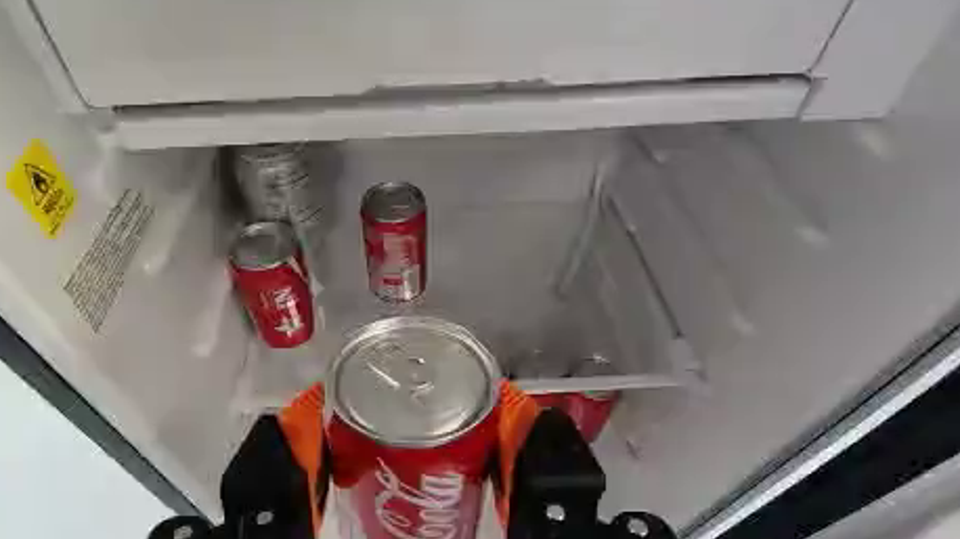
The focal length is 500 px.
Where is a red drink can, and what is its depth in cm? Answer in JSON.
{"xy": [269, 269], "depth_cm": 38.7}
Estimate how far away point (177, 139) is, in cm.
24.6
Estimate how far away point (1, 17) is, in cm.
18.4
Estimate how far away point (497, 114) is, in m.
0.244
